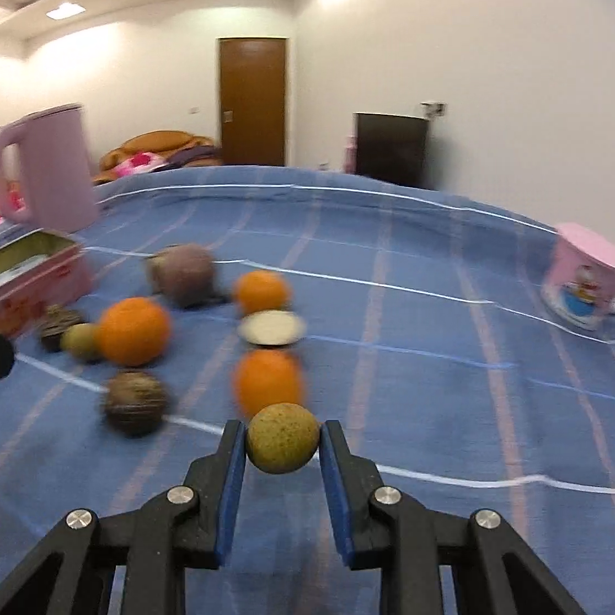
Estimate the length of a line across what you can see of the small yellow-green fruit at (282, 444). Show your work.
Real size ≈ 2.4 cm
Edges: (281, 473), (284, 403)
Size in pixels = √((284 - 281)² + (473 - 403)²) = 70 px
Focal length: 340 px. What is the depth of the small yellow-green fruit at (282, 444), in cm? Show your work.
Depth = focal length × real size / size in pixels = 340 × 2.4 / 70 = 11.7 cm
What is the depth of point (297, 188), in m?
0.414
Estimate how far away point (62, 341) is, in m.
0.209
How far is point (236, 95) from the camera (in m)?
3.407
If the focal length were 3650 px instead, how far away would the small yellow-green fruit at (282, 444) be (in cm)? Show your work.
Depth = focal length × real size / size in pixels = 3650 × 2.4 / 70 = 125.1 cm
